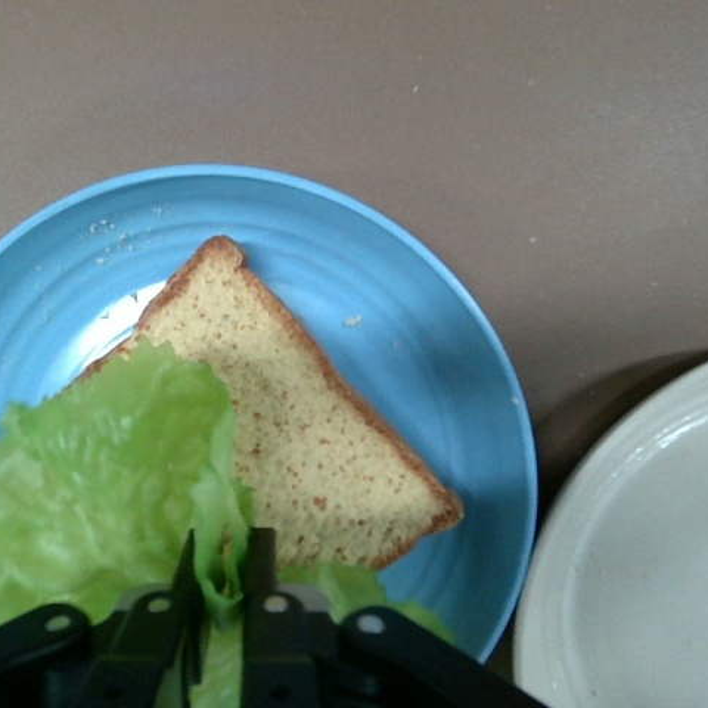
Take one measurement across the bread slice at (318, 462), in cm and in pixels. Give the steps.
Physical span ≈ 11.1 cm
Edges: (153, 301), (407, 550)
Span in pixels = √((407 − 153)² + (550 − 301)²) = 356 px
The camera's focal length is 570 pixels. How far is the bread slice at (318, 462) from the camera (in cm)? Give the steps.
Depth = focal length × physical span / span in pixels = 570 × 11.1 / 356 = 17.8 cm
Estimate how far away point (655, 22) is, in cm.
18.1
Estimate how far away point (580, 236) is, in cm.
18.7
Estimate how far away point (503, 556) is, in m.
0.177
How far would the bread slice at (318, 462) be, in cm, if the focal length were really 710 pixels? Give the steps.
Depth = focal length × physical span / span in pixels = 710 × 11.1 / 356 = 22.1 cm
